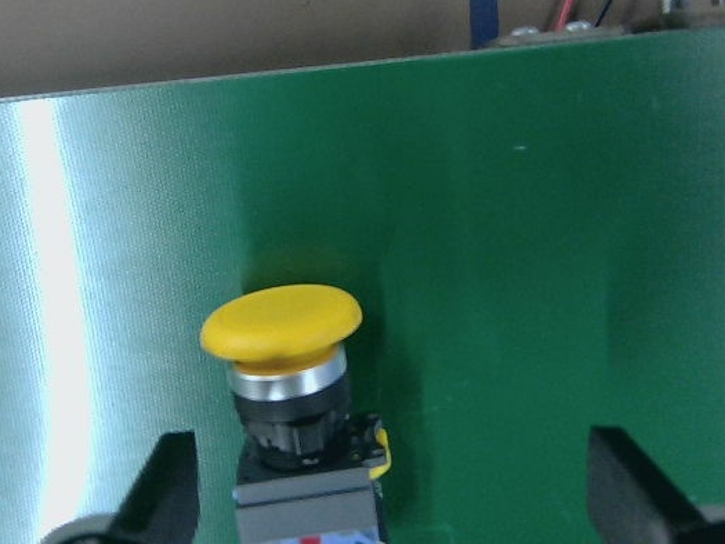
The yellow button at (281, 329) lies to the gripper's left.
